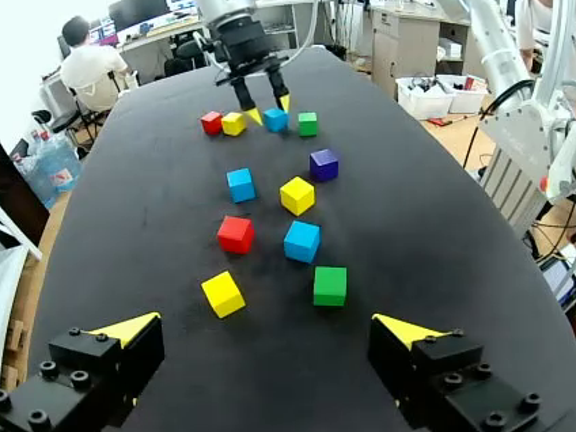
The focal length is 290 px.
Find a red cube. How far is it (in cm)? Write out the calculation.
Pixel: (238, 231)
Opposite edges: (233, 251), (238, 217)
Span in pixels = √((238 - 233)² + (251 - 217)²) = 34 px
Real span ≈ 3.9 cm
Distance = focal length · real span / span in pixels = 290 · 3.9 / 34 = 33.3 cm
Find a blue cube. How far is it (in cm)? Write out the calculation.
Pixel: (303, 235)
Opposite edges: (296, 260), (307, 223)
Span in pixels = √((307 - 296)² + (260 - 223)²) = 39 px
Real span ≈ 4.1 cm
Distance = focal length · real span / span in pixels = 290 · 4.1 / 39 = 30.5 cm
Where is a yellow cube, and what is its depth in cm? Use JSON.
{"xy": [226, 299], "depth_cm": 26.2}
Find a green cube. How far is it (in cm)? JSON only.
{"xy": [330, 279], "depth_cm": 26.1}
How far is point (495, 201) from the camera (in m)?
0.58
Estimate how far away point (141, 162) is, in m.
0.50
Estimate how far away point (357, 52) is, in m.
2.36
